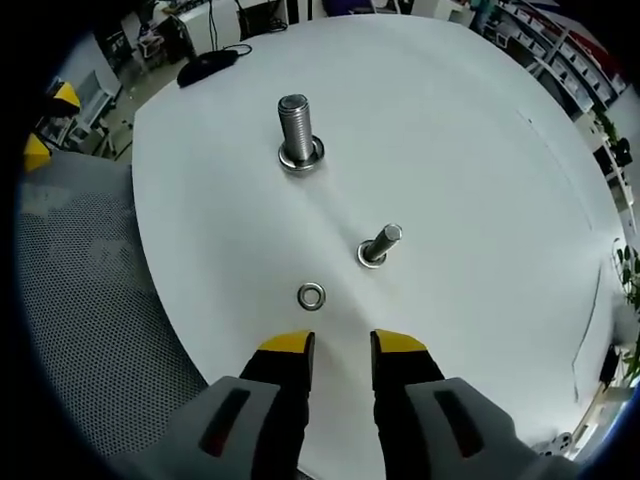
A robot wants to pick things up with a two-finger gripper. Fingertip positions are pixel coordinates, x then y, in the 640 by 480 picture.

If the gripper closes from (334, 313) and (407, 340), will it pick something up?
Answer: No

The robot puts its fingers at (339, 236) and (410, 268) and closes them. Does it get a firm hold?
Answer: Yes

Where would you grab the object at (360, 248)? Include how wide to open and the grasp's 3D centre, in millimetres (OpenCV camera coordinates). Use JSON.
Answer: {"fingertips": [[359, 227], [398, 266]], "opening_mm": 31, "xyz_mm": [26, 4, 118]}

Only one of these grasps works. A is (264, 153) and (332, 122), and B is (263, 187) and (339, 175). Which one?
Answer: A

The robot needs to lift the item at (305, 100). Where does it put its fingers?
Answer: [[269, 126], [328, 144]]

